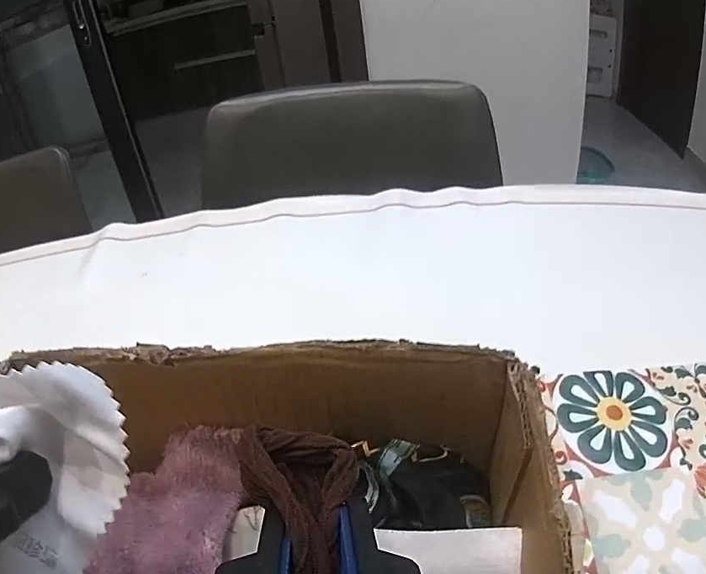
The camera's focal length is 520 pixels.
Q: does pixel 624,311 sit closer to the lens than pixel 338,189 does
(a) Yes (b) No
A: (a)
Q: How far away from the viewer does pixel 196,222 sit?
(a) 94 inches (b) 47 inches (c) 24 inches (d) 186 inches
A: (c)
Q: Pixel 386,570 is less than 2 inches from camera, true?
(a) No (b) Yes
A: (a)
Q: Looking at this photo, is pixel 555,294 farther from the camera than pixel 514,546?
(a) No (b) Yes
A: (b)
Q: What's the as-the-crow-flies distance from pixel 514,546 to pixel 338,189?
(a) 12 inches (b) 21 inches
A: (b)
